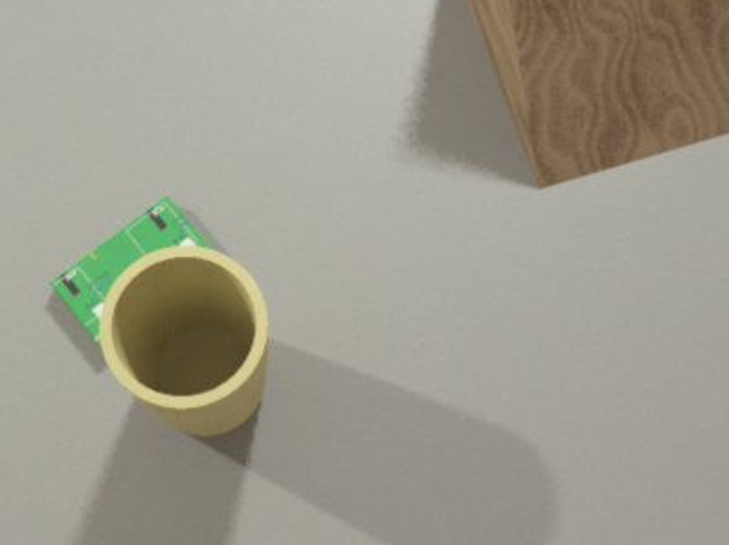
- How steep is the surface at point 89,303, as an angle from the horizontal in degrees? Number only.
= 0
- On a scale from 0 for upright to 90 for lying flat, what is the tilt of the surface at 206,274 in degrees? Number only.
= 2
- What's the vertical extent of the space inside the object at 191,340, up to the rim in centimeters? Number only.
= 9.3
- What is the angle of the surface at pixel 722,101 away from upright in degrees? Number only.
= 50
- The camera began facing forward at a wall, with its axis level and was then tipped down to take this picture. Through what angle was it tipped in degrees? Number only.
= 72
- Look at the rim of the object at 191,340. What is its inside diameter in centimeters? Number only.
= 5.7
